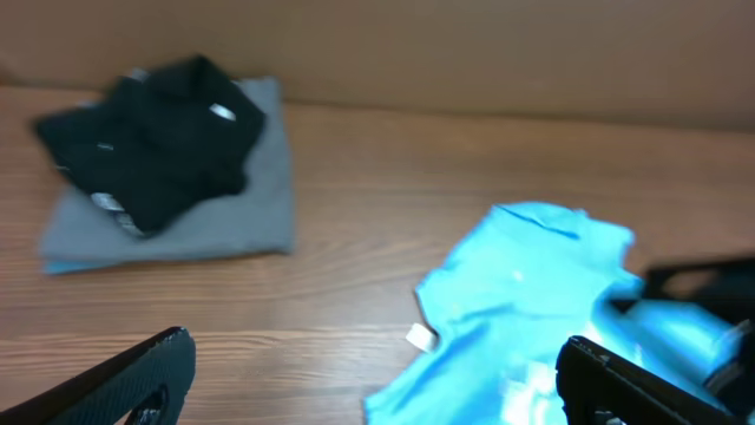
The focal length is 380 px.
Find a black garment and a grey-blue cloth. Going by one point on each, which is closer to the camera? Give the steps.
Black garment: at (150, 149), depth ≈ 43.7 cm
Grey-blue cloth: at (240, 224), depth ≈ 48.1 cm
Depths: 43.7 < 48.1
Answer: black garment
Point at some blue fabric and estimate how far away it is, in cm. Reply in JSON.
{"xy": [517, 285], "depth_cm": 57.0}
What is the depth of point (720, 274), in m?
0.229
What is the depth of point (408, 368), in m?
0.492
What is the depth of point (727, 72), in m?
0.646
